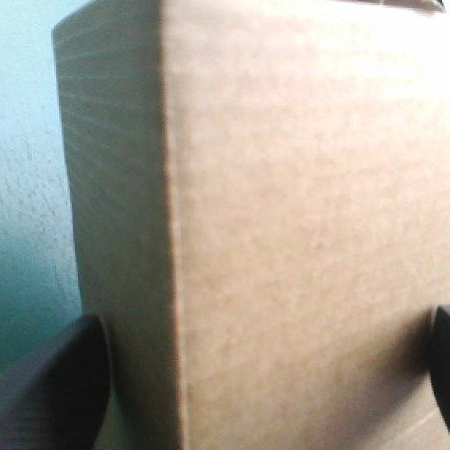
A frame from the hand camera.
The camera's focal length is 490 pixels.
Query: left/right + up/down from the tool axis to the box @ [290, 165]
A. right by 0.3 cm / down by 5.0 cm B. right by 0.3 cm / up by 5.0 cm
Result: B.
